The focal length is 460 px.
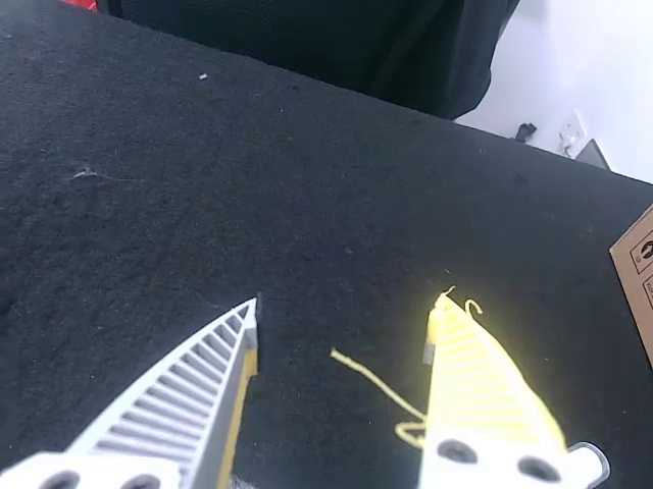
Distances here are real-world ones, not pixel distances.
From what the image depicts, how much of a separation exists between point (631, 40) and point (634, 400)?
5.118 feet

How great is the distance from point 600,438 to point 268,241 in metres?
0.217

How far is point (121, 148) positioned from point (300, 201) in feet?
0.442

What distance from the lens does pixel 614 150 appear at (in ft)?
4.485

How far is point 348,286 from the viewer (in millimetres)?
286

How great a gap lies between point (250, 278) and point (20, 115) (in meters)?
0.219

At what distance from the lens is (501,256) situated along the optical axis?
1.119 ft

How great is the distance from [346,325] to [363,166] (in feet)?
0.548

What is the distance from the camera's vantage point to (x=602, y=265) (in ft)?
1.193

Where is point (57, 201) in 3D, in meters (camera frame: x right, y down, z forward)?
(-0.158, -0.023, 0.288)

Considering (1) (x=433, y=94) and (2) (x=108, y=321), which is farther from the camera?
(1) (x=433, y=94)

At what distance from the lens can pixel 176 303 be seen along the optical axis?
252 mm

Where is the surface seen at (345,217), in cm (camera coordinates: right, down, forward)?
(2.3, -1.5, 33.4)

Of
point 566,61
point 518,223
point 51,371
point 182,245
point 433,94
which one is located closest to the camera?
point 51,371

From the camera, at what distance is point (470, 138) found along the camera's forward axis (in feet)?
1.517

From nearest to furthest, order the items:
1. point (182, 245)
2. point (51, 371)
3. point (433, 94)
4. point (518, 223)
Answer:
point (51, 371) < point (182, 245) < point (518, 223) < point (433, 94)

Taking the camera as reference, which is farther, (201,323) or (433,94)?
(433,94)

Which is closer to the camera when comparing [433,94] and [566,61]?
[433,94]

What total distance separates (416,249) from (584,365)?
123 mm

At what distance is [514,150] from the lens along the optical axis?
46.3 cm

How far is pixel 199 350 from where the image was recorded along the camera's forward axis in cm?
10.1

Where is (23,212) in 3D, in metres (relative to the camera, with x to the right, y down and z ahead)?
(-0.172, -0.015, 0.276)

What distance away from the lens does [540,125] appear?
6.222ft
